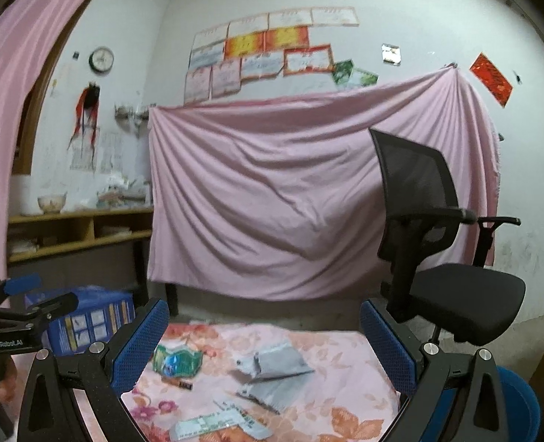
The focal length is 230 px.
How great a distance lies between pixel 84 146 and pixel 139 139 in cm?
47.6

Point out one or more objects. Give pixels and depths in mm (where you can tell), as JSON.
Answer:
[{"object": "crumpled grey wrapper", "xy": [275, 371], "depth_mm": 216}, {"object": "blue cardboard box", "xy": [86, 319], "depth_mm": 235}, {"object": "blue bin", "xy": [515, 412]}, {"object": "black office chair", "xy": [441, 253]}, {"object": "flat paper wrapper", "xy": [219, 425], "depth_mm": 148}, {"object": "green packet", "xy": [177, 360], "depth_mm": 255}]

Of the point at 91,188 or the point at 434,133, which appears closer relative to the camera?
the point at 434,133

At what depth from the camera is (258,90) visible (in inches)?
44.09

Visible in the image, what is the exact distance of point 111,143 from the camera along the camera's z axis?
1145 millimetres

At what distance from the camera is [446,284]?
0.482 m

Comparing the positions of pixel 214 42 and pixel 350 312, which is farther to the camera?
pixel 214 42

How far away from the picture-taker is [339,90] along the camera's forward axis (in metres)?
1.005

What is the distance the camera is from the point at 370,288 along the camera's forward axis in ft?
3.206

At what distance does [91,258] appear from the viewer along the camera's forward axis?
103.1 cm

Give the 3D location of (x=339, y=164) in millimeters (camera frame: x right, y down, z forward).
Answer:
(315, -262, 1001)

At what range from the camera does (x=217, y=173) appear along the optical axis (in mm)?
1131

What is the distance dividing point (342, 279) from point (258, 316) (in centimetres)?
52.1

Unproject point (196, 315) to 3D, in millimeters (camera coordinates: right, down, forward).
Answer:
(-481, 601, 1308)

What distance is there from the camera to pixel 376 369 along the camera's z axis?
0.231m

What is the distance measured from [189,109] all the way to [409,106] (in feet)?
3.981

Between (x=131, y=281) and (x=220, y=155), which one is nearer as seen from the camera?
(x=220, y=155)

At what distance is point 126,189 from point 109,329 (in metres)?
1.094
